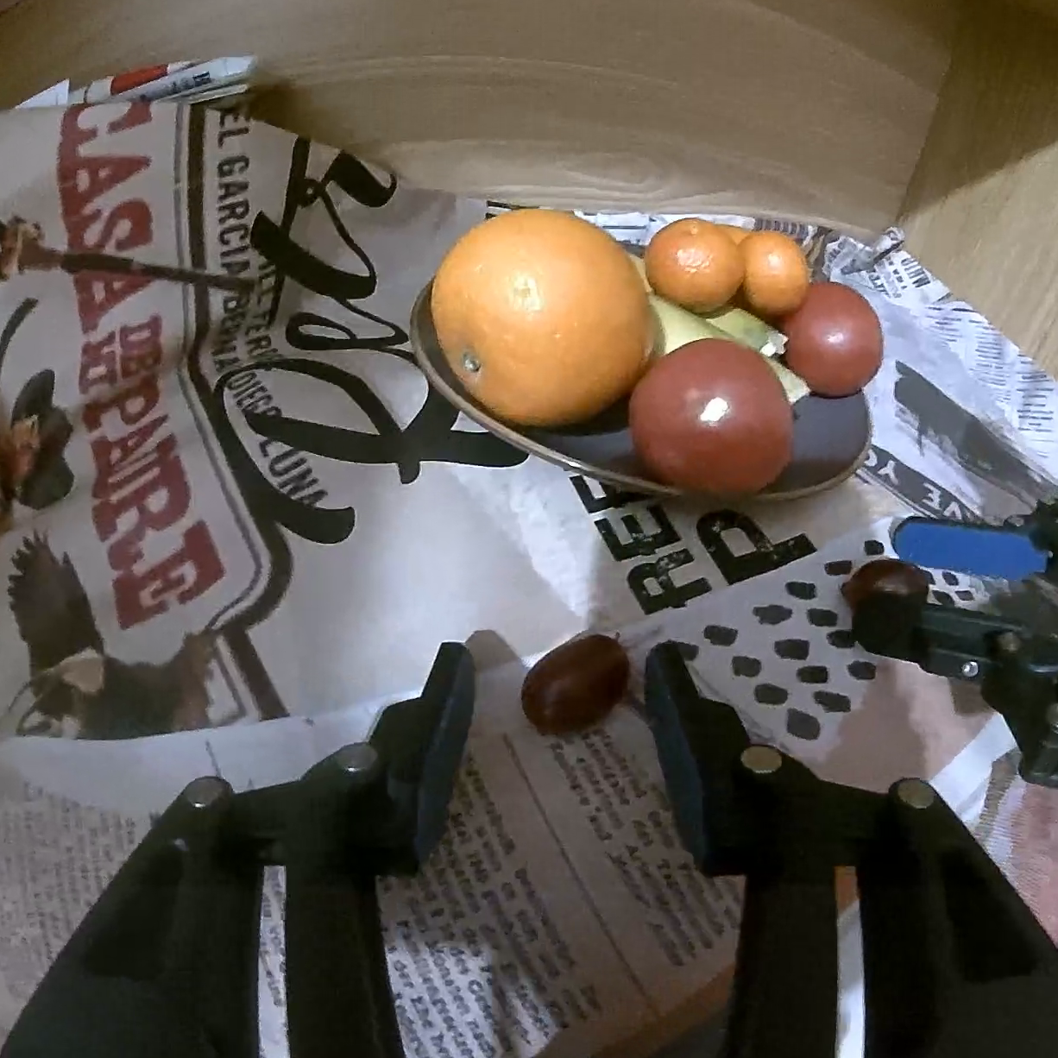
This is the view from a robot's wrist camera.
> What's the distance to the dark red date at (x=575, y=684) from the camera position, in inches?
roughly 4.5 in
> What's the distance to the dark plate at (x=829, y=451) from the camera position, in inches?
roughly 7.0 in
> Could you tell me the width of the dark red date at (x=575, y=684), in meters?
roughly 0.028 m
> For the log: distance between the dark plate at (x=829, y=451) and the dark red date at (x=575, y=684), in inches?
roughly 5.2 in
